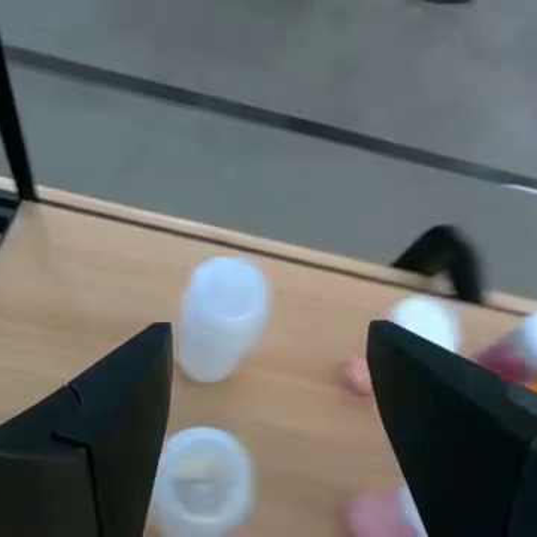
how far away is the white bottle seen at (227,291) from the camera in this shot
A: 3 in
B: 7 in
B
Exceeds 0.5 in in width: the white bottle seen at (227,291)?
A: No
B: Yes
B
